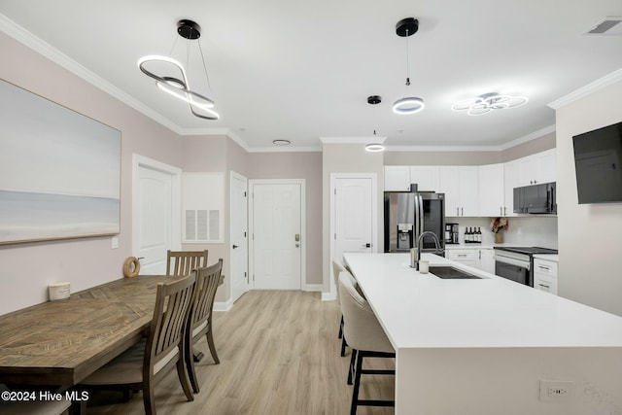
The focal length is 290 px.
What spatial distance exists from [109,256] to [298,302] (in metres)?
2.73

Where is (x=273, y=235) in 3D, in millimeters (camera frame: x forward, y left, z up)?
(5402, 702, -529)

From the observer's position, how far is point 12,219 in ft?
6.23

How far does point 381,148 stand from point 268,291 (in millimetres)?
3258

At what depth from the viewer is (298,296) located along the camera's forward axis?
16.2 feet

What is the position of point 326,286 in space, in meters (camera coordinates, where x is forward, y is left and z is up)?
(4.68, -0.25, -1.28)

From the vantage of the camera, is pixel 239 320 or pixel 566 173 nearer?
pixel 566 173

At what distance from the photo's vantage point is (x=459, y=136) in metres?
4.63

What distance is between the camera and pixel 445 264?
289 centimetres

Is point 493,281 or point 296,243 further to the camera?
point 296,243

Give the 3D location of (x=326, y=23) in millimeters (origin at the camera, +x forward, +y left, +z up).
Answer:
(1876, -98, 1197)

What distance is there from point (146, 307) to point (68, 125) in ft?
5.26

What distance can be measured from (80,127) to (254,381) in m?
2.58

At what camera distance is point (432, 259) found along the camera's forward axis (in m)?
3.26

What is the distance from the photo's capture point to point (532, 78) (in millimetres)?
2633

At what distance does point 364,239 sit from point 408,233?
69cm

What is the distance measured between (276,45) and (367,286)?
6.13ft

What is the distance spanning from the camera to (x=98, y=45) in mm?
2125

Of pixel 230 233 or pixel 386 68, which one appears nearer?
pixel 386 68

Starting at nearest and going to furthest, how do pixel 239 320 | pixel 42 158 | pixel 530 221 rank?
pixel 42 158
pixel 239 320
pixel 530 221

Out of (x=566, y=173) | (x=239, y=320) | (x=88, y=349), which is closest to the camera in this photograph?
(x=88, y=349)

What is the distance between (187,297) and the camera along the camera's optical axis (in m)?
1.99

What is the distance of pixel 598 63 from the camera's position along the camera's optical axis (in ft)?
7.75
